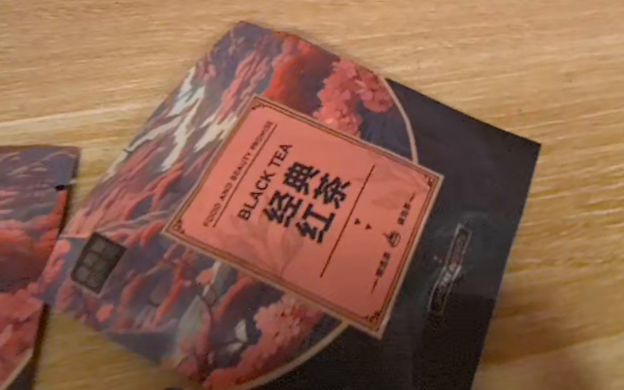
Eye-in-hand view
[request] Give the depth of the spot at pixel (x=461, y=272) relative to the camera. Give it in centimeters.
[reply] 12.1 cm.
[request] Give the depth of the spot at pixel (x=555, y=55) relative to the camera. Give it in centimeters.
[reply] 14.5 cm.
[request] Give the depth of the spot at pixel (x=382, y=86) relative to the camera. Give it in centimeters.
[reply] 14.4 cm.
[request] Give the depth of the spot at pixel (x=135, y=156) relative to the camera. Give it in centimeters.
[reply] 14.2 cm.
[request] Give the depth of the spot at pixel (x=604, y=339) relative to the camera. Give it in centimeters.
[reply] 11.2 cm.
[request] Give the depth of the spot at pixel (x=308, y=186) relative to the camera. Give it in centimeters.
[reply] 13.2 cm.
